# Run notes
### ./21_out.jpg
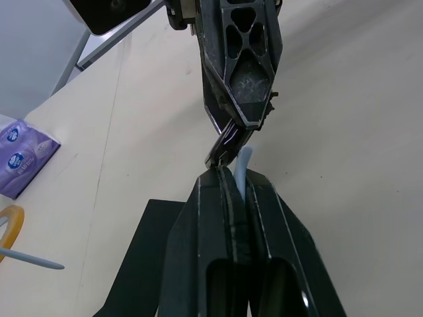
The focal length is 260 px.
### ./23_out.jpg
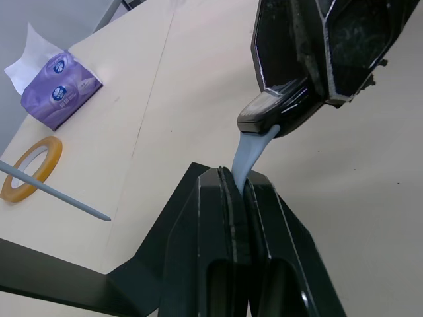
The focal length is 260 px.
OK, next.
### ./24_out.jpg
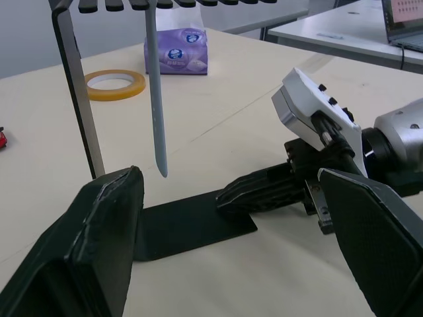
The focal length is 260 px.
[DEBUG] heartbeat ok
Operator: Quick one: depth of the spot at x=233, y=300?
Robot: 6.8 in from the camera.
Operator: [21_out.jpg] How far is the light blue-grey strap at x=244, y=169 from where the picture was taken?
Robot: The light blue-grey strap at x=244, y=169 sits about 3.1 in away.
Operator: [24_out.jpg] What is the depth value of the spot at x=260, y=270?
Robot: I'd estimate 7.5 in.
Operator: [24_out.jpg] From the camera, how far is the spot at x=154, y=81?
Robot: Roughly 5.4 in.
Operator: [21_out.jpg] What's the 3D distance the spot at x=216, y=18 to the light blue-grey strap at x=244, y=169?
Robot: 2.1 in or so.
